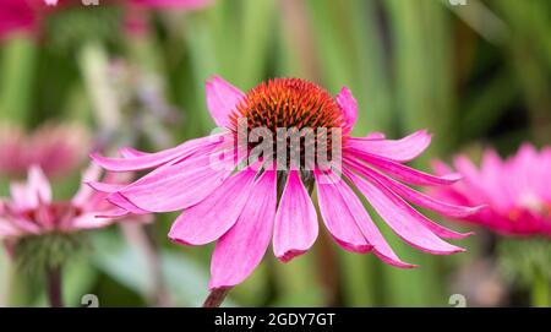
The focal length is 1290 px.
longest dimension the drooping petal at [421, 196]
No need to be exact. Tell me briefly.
Approximately 4cm.
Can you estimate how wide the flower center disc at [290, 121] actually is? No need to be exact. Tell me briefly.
3cm, roughly.
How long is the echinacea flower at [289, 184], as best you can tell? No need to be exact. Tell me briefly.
I'd guess 11cm.
